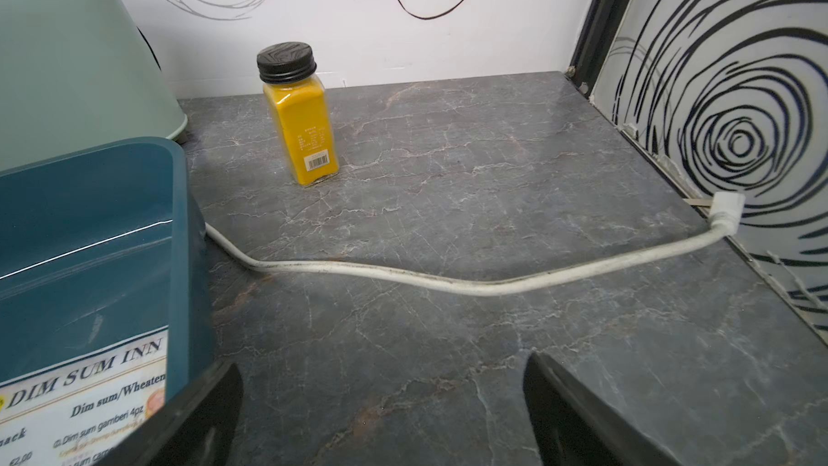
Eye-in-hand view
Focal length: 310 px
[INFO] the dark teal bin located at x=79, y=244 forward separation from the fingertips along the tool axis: 13.5 centimeters.
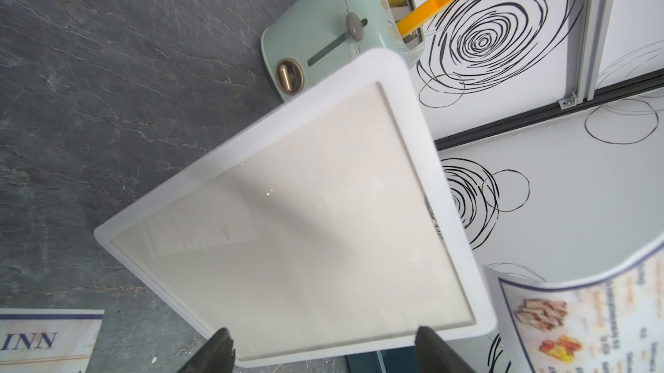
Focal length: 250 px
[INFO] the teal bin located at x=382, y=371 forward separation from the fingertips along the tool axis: 10.5 centimeters.
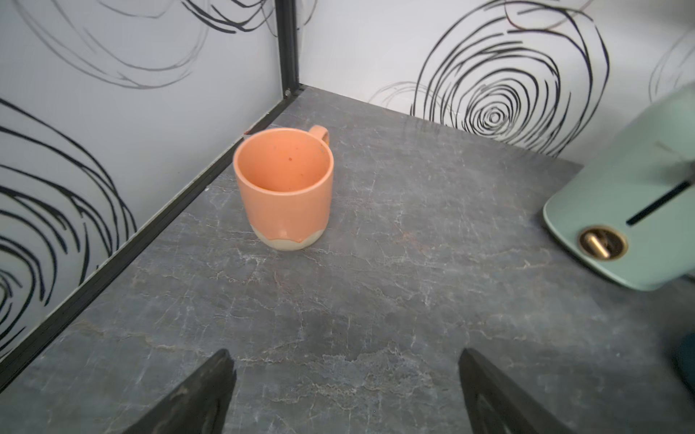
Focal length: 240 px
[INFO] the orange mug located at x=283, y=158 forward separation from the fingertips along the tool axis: 20.1 centimeters.
